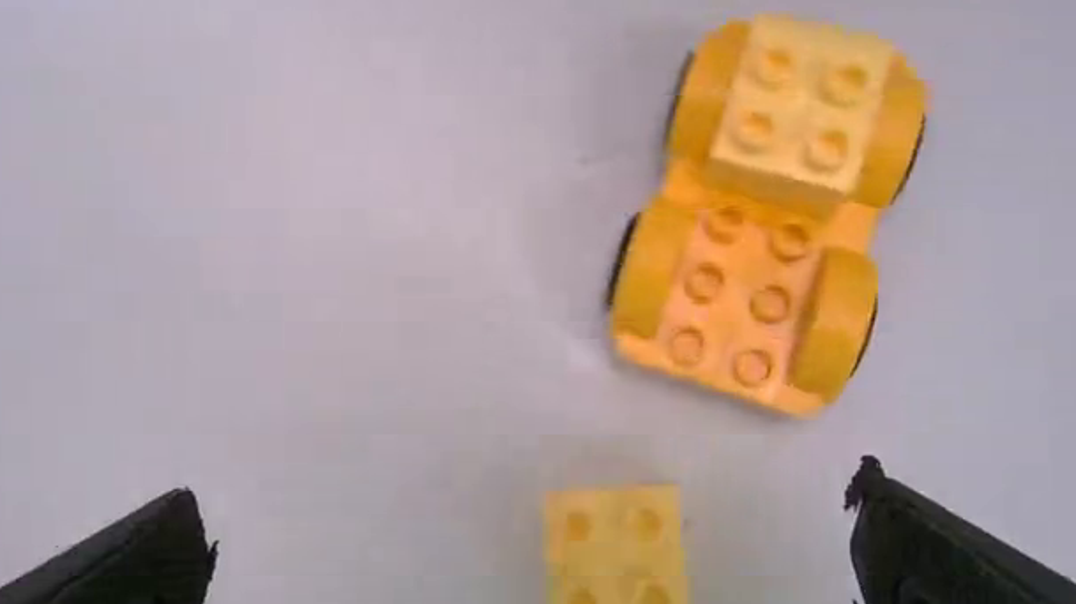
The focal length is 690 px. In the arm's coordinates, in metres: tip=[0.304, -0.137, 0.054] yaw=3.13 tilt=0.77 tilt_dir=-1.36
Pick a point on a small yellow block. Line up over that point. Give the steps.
Small yellow block: at (619, 592)
Spot straight below the gripper: (593, 503)
Error right in the picture ≈ 0.005 m
Error up in the picture ≈ -0.018 m
Picture right, in the arm's axes = (cos(yaw), sin(yaw)) = (cos(3.13), sin(3.13)) = (-1.000, 0.012)
Picture up, in the arm's axes = (-sin(yaw), cos(yaw)) = (-0.012, -1.000)
Move = error right × picture right + error up × picture up = 0.005 × (-1.000, 0.012) + (-0.018) × (-0.012, -1.000) = (-0.005, 0.018) m
Goal = tip + move = (0.304, -0.137) + (-0.005, 0.018) = (0.299, -0.119) m
Length of the move = √((-0.005)² + 0.018²) = 0.019 m
Lined up before the move (within 0.02 m)? 0.019 < 0.02, so yes
